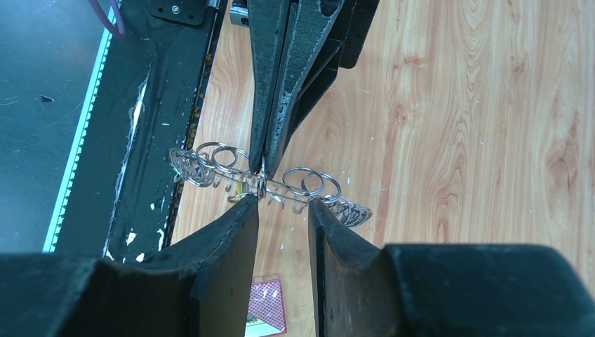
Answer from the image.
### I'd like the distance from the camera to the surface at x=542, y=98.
Around 47.9 centimetres.

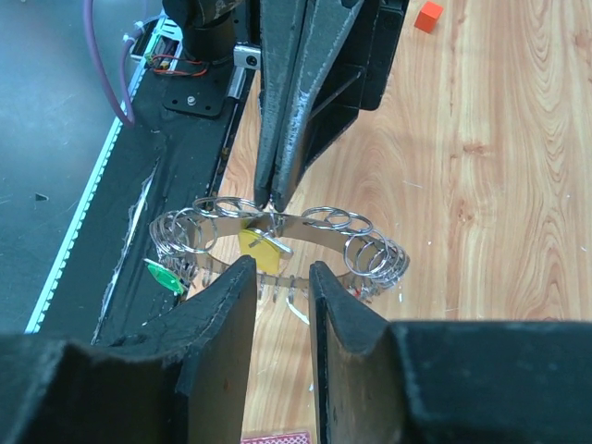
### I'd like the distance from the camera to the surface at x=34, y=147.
Around 44.5 centimetres.

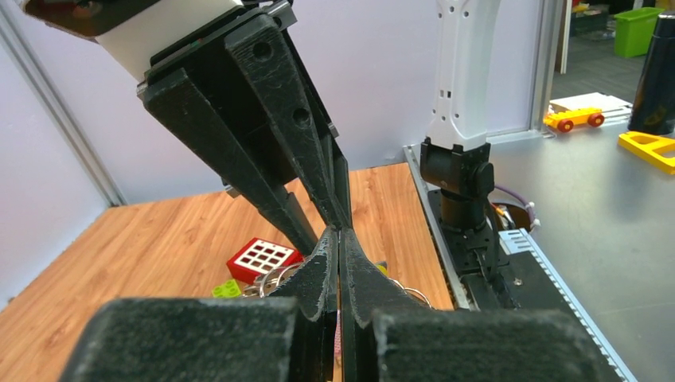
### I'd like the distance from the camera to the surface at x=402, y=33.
Around 67.7 centimetres.

